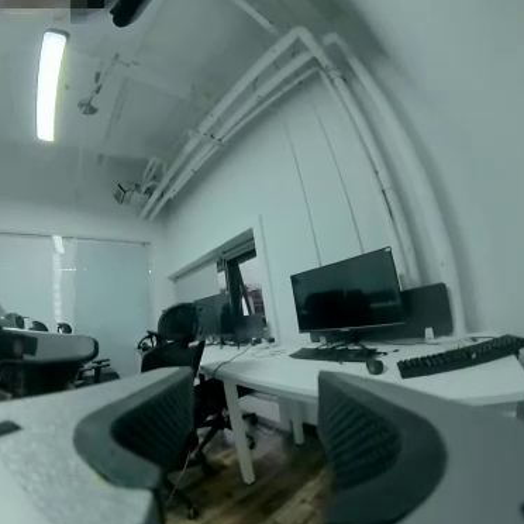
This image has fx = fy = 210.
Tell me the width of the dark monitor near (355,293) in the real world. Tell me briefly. 348 mm
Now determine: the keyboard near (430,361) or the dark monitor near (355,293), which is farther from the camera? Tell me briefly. That's the dark monitor.
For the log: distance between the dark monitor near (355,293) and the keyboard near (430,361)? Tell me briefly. Somewhere around 492 mm.
